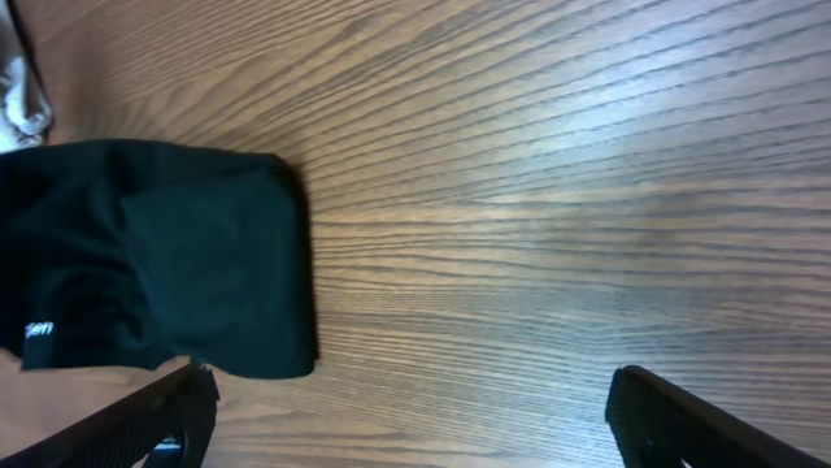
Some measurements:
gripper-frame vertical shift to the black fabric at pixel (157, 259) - down by 0.088 m
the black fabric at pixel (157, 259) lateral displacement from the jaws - left by 0.205 m
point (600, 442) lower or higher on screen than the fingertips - lower
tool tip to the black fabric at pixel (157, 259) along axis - 0.222 m
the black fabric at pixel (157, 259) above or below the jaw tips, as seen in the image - above
